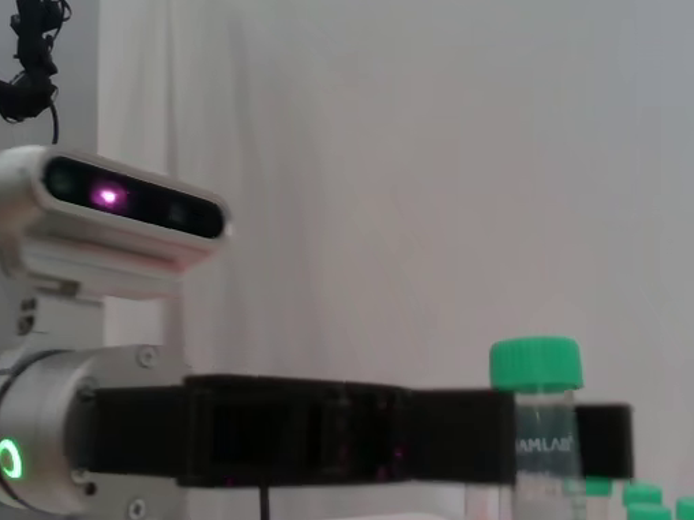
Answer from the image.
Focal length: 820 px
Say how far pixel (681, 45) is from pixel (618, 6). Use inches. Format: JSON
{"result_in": 2.9}

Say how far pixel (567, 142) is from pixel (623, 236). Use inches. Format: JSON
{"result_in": 4.0}

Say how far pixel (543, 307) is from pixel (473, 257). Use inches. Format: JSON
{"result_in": 4.0}

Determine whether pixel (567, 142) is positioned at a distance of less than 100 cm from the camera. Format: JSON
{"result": true}

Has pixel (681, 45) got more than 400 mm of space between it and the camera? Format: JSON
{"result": true}

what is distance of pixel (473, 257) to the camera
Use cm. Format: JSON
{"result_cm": 80.0}

